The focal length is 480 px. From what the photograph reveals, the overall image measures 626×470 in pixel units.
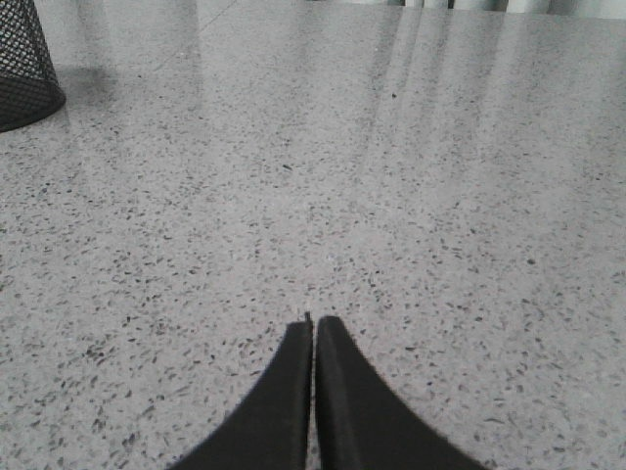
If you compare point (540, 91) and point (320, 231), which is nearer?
point (320, 231)

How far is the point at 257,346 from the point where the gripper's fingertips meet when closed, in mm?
49

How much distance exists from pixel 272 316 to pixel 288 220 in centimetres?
5.7

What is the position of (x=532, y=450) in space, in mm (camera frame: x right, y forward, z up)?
(60, 135, -63)

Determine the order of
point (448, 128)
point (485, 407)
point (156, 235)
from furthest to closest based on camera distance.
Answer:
point (448, 128) → point (156, 235) → point (485, 407)

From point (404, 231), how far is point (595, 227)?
0.283 feet

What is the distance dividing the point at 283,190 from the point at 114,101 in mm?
154

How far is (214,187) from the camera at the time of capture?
0.778 ft

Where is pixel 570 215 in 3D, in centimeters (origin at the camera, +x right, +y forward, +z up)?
(11.8, 22.4, 0.4)

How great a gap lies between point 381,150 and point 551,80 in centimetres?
17.6

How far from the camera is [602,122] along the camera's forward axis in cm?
30.4

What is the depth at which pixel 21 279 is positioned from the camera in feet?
0.602

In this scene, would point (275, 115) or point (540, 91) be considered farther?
point (540, 91)

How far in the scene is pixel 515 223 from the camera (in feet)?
0.717

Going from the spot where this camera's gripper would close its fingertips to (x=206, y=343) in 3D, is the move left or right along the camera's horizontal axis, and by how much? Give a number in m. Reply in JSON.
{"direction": "left", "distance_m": 0.038}

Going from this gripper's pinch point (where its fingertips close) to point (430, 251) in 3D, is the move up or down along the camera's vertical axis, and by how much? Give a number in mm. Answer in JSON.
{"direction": "up", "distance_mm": 21}

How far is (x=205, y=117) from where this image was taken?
30.0 cm

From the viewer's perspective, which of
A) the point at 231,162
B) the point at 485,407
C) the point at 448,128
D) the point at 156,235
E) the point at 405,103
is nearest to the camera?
the point at 485,407

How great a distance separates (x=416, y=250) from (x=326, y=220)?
4.2cm

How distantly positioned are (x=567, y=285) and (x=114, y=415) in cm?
16.6

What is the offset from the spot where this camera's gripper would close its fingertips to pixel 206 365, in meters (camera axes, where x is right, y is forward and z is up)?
(-0.036, 0.037, -0.013)

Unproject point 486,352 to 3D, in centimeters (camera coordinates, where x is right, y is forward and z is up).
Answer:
(5.7, 16.1, -4.3)

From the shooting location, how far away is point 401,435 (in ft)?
0.222

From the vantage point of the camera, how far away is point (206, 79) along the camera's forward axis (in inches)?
13.70

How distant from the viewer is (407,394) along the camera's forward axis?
5.82 inches

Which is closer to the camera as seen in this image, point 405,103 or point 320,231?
point 320,231

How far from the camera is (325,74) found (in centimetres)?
36.1
